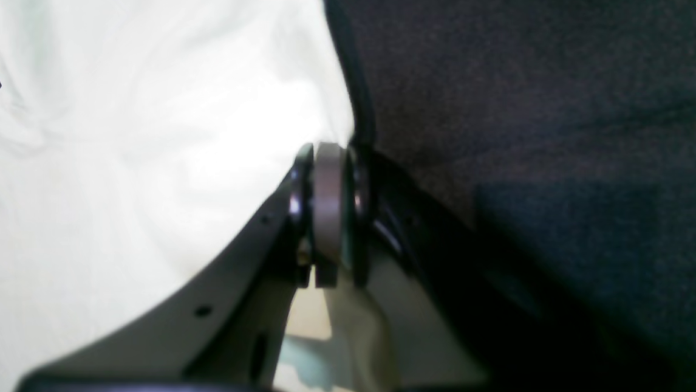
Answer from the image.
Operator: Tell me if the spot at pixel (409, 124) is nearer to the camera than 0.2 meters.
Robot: yes
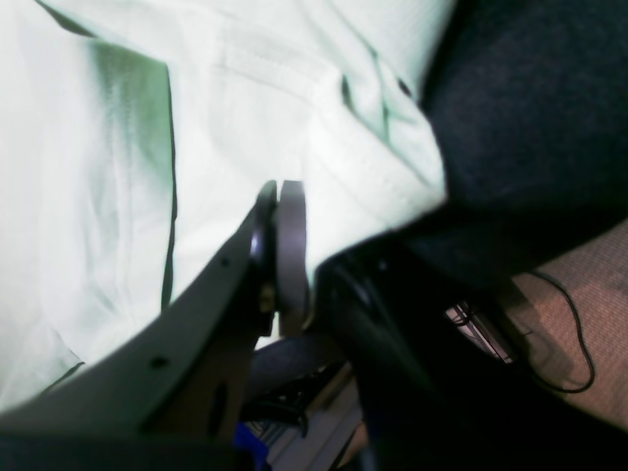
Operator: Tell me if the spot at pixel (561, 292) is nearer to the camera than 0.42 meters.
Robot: no
